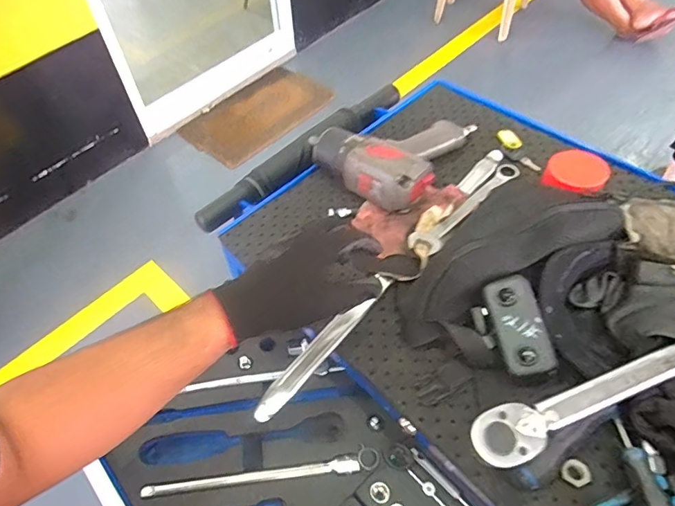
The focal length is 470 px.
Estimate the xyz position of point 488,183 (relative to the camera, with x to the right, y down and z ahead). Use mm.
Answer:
(198, -92, 661)

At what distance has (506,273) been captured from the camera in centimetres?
51.5

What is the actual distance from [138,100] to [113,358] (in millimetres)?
2055

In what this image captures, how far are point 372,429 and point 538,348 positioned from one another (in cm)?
20.4

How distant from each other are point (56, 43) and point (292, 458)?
184.3 cm

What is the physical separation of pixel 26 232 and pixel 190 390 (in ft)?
5.971

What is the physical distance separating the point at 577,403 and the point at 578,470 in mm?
63

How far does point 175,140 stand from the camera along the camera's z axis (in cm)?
221.8

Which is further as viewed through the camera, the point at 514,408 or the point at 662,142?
the point at 662,142

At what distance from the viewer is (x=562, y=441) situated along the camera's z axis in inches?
17.04

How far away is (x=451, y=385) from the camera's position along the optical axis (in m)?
0.497

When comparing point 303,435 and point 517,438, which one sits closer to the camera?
point 517,438

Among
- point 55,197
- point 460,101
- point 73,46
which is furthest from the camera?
point 55,197

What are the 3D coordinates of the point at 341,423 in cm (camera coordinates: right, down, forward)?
(0.3, 20.2, 55.9)

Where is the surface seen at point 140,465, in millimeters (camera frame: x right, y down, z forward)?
(-233, 251, 530)

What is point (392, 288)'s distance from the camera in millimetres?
564

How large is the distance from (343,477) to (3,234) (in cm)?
202.4

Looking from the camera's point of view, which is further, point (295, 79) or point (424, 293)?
point (295, 79)

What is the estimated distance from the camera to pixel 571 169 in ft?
2.068

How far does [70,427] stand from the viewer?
0.347m

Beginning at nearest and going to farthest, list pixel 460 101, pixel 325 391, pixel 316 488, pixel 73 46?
pixel 316 488 → pixel 325 391 → pixel 460 101 → pixel 73 46

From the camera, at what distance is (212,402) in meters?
0.573

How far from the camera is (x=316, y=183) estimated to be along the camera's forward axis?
2.222 ft
